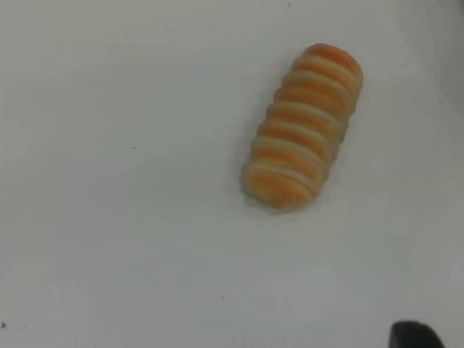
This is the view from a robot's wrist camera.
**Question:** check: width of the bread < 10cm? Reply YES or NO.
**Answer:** YES

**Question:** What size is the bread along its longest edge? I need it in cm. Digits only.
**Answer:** 14.1

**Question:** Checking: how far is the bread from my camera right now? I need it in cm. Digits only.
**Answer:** 50.4

